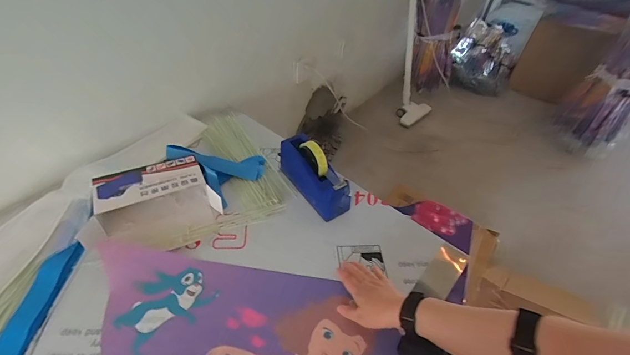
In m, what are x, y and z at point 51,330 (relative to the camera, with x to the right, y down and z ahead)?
(-0.433, 0.252, 0.540)

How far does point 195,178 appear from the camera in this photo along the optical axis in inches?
27.45

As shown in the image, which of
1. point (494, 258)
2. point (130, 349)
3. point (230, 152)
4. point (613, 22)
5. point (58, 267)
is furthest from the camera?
point (613, 22)

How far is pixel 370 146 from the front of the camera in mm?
1524

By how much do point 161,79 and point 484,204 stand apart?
140.6 cm

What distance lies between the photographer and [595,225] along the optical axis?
1.444 m

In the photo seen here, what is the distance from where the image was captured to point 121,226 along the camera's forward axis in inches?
27.22

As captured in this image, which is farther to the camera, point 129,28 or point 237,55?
point 237,55

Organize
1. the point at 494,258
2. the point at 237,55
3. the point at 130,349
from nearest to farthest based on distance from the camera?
1. the point at 130,349
2. the point at 237,55
3. the point at 494,258

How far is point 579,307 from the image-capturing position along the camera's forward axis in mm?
1034

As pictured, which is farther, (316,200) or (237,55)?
(237,55)

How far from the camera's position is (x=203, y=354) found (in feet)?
1.753

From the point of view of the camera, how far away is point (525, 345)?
0.382m

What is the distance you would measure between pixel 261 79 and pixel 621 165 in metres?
1.655

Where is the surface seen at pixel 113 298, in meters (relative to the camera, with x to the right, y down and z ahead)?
(-0.356, 0.215, 0.582)

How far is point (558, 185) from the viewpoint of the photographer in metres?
1.535

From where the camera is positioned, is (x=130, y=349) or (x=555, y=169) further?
(x=555, y=169)

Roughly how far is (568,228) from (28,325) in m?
1.871

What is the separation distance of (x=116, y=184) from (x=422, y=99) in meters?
1.510

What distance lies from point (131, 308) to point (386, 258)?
518mm

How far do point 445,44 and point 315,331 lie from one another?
5.118ft

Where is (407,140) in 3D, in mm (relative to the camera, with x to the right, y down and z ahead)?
(434, -176, 1544)

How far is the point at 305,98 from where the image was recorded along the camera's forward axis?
136.0cm
